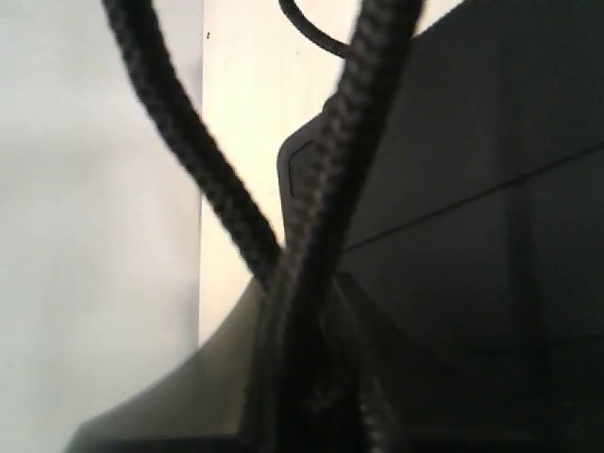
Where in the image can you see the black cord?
(331, 189)

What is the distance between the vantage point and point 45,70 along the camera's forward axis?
16.04 inches

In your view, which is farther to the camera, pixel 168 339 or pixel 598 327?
pixel 168 339

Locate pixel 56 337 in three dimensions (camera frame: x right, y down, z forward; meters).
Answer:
(-0.190, 0.102, 0.365)

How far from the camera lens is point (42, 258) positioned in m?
0.37

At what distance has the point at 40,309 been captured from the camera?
1.191 ft

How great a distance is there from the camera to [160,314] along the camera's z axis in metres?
0.41

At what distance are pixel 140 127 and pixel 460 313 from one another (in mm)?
386

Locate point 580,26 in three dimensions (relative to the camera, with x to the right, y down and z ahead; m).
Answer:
(0.064, -0.041, 0.107)

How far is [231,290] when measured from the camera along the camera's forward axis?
1.259 feet

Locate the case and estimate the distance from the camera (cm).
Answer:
(472,189), 12.3 cm

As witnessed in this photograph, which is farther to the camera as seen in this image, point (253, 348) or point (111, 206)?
point (111, 206)

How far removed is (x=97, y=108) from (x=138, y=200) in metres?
0.09

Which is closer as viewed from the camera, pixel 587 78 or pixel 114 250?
pixel 587 78

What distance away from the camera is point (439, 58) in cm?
14.0

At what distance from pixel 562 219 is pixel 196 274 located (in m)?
0.38

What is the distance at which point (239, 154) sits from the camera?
0.41 meters

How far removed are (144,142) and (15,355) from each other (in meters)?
0.20

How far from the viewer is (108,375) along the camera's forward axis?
1.242 ft
